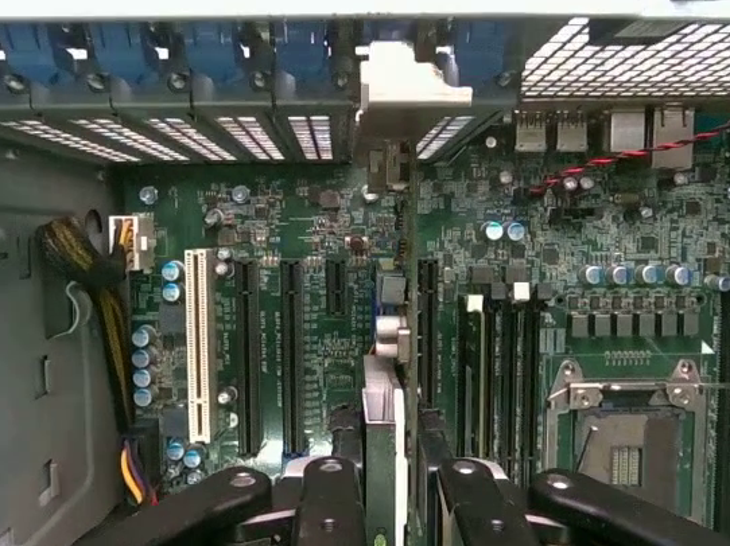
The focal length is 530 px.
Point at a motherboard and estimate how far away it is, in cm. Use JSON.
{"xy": [573, 297], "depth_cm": 24.3}
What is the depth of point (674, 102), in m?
0.203
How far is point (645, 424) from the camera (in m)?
0.245
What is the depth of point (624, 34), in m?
0.106
